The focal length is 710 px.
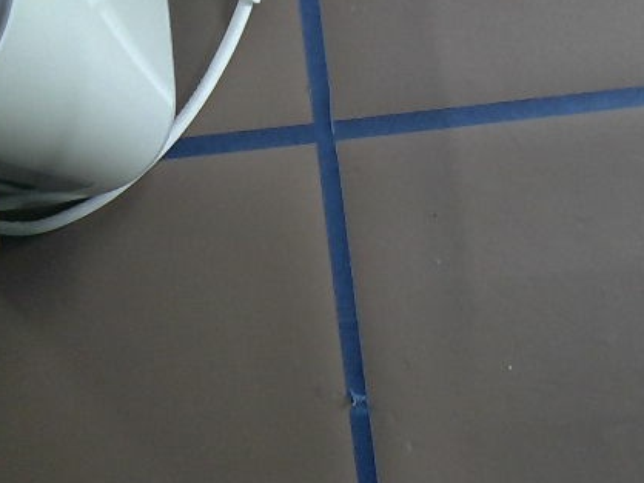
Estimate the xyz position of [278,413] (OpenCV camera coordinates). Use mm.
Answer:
(-22, 85, 352)

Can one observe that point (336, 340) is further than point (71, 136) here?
Yes

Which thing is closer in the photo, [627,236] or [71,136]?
[71,136]

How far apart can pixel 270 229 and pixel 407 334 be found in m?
0.09

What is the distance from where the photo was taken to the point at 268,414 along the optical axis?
0.35 m

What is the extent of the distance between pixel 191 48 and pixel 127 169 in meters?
0.07

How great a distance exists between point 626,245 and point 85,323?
26.9 cm

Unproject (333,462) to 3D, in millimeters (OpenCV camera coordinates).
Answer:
(6, 110, 350)

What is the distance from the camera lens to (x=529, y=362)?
34.6cm

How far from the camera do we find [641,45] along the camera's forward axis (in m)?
0.35

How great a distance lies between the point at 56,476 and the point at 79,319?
79 mm

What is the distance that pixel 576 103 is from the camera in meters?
0.35

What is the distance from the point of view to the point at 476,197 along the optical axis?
1.147 ft

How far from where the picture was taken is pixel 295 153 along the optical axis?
0.36 m

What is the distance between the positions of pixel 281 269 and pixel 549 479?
0.17 meters

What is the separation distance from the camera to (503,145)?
1.147 ft

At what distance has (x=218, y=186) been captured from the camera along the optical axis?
35.8cm

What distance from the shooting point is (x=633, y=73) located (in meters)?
0.35

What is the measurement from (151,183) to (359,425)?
6.18 inches

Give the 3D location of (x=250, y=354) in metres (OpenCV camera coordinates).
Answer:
(-0.035, 0.056, 0.354)
